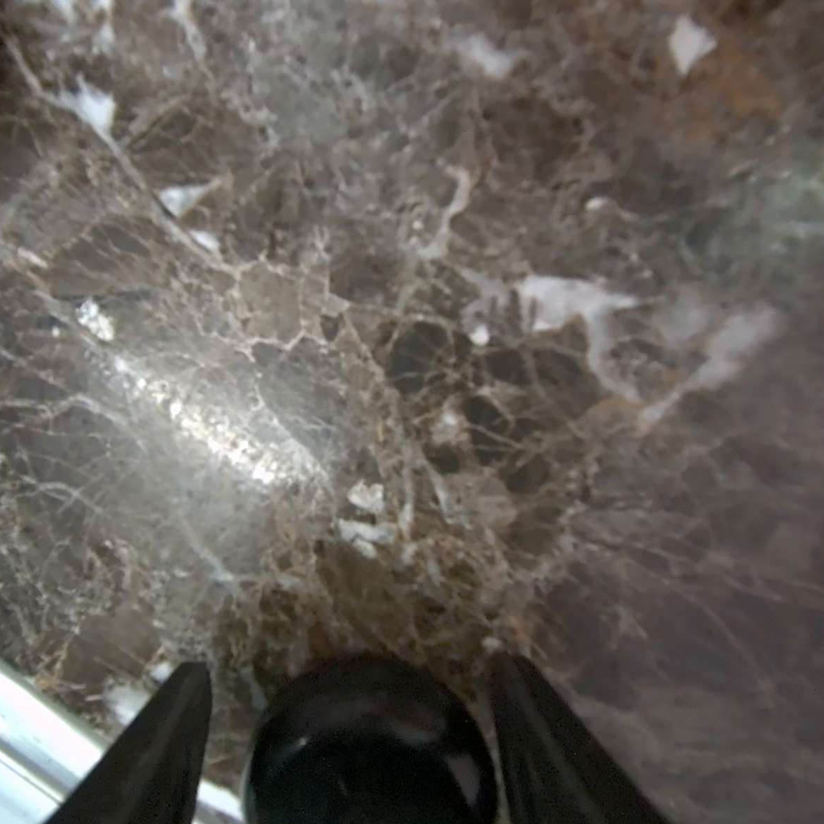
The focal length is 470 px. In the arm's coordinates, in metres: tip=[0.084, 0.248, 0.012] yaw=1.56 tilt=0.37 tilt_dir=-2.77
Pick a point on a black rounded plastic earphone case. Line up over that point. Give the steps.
Black rounded plastic earphone case: at (347, 780)
Spot straight below the gripper: (347, 689)
Gap right in the picture ≈ 0.002 m
Gap up in the picture ≈ -0.006 m
Picture right, in the arm's axes = (cos(yaw), sin(yaw)) = (cos(1.56), sin(1.56)) = (0.011, 1.000)
Picture up, in the arm's axes = (-sin(yaw), cos(yaw)) = (-1.000, 0.011)
Move = gap right × picture right + gap up × picture up = 0.002 × (0.011, 1.000) + (-0.006) × (-1.000, 0.011) = (0.006, 0.002) m
Target = tip + move = (0.084, 0.248) + (0.006, 0.002) = (0.090, 0.250) m
Distance to move = √(0.006² + 0.002²) = 0.006 m
Lined up already (within 0.02 m)? 0.006 < 0.02, so yes
